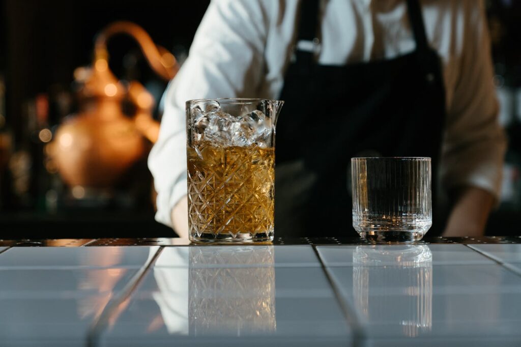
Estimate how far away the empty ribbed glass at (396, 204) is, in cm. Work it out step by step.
Edge pixels: (391, 157), (391, 242)
Physical span ~ 9.3 cm
Span in the image = 242 - 157 = 85 px
Focal length ~ 630 px
Depth = focal length * physical span / span in the image = 630 * 9.3 / 85 = 68.9 cm
